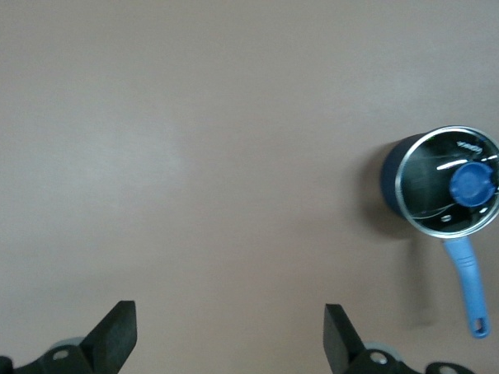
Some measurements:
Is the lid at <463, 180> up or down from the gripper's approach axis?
up

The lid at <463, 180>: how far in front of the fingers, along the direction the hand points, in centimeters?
about 28.8 cm

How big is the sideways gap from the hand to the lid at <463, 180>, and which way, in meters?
right: 0.309 m

